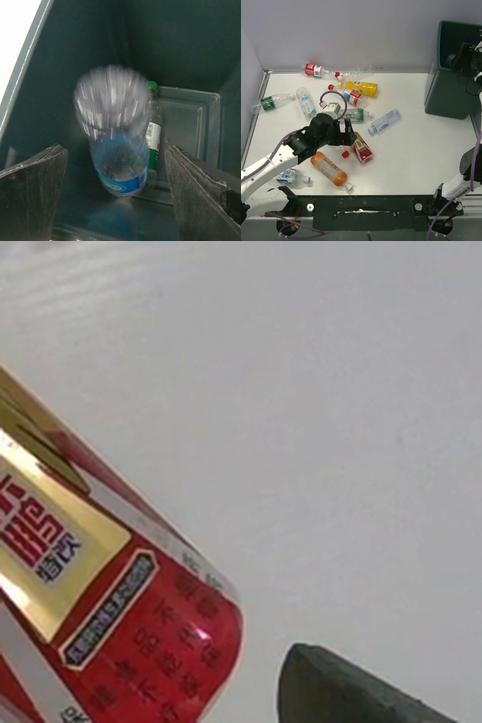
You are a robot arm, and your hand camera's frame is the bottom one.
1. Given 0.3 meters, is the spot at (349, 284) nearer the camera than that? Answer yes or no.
No.
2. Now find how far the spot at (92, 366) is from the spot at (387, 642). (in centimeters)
They're about 15.7 centimeters apart.
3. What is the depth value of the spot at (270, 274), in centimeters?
That's 37.0 centimeters.
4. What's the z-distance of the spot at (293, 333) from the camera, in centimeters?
Roughly 37.5 centimeters.
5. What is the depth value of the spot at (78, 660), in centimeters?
24.6 centimeters.
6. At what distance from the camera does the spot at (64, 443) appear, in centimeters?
The spot at (64, 443) sits about 25.5 centimeters away.
